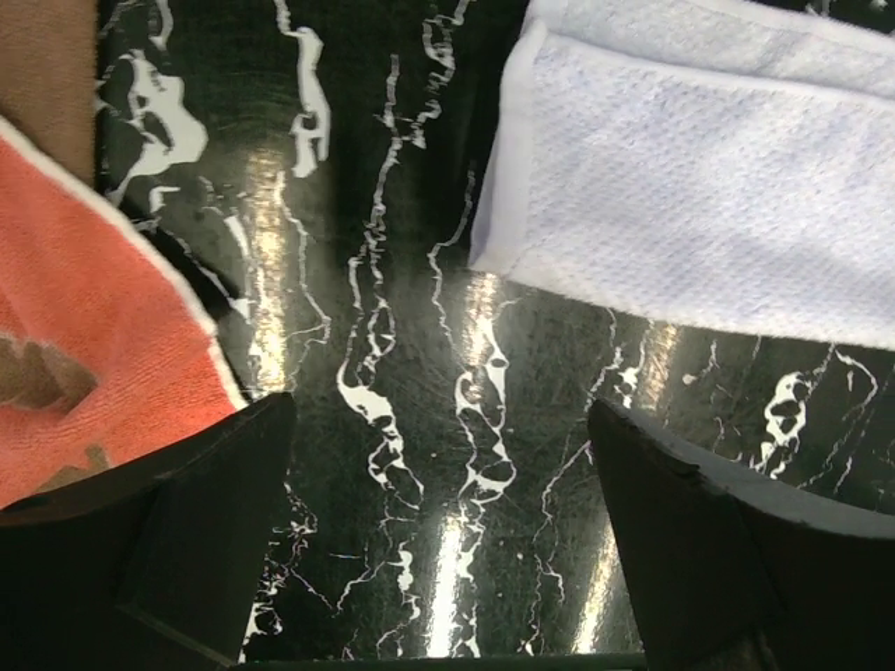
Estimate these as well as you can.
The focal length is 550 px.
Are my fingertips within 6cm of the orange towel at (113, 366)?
no

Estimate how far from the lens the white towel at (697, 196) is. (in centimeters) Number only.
23

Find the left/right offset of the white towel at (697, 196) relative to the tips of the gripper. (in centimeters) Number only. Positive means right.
11

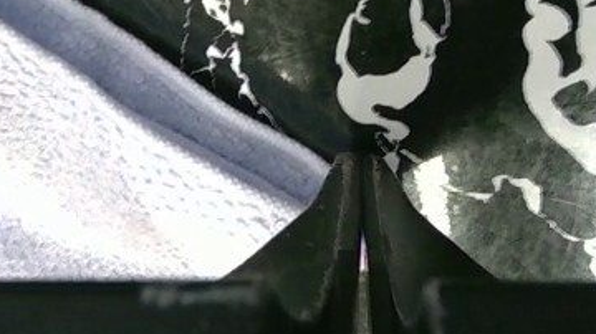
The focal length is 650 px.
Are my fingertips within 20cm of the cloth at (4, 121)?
yes

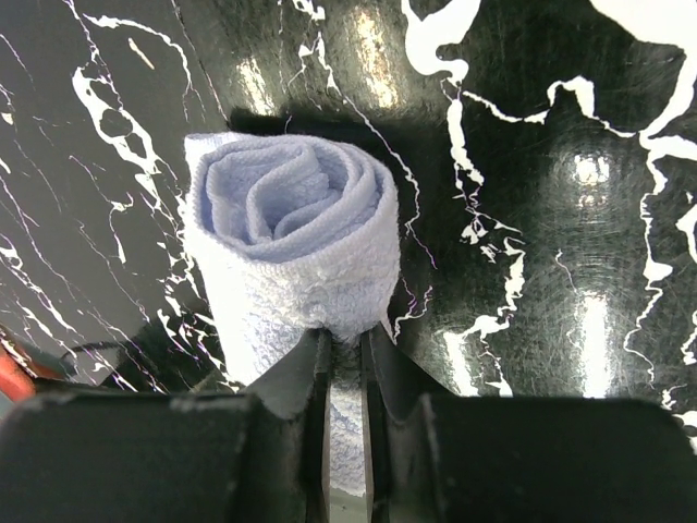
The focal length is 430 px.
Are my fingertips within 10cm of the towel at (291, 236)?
yes

